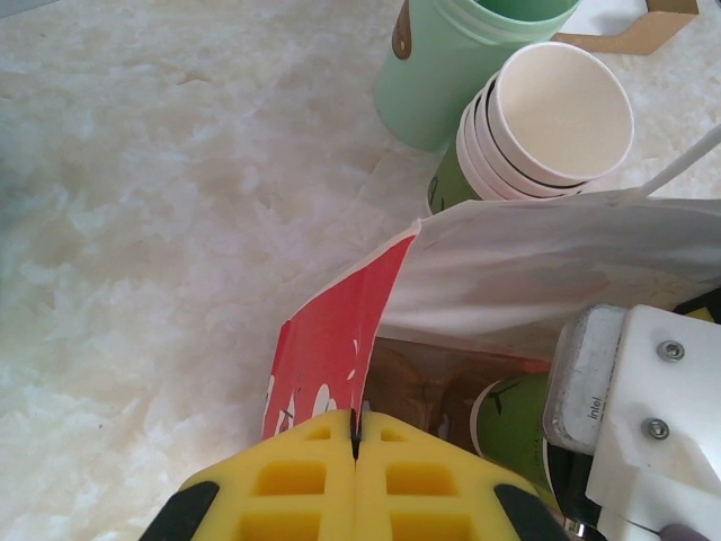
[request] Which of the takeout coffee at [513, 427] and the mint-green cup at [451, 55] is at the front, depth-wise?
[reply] the takeout coffee
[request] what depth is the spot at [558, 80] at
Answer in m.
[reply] 0.270 meters
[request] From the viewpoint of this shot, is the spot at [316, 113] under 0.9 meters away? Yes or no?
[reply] yes
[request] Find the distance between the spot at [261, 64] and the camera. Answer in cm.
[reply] 39.9 centimeters
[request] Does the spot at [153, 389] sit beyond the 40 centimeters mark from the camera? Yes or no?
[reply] no
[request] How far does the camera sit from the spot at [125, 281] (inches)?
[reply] 13.3 inches
